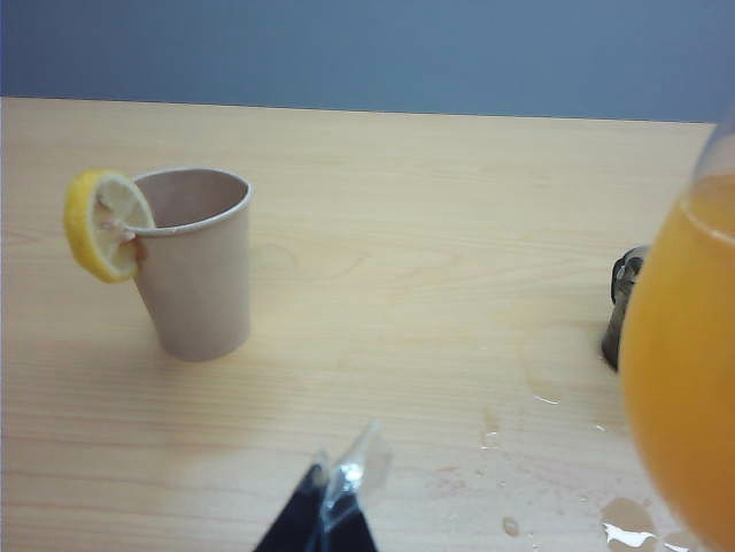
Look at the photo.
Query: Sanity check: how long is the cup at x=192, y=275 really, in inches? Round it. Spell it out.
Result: four inches
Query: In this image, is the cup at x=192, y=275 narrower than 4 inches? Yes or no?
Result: yes
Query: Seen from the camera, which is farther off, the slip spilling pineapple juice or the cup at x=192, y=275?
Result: the cup
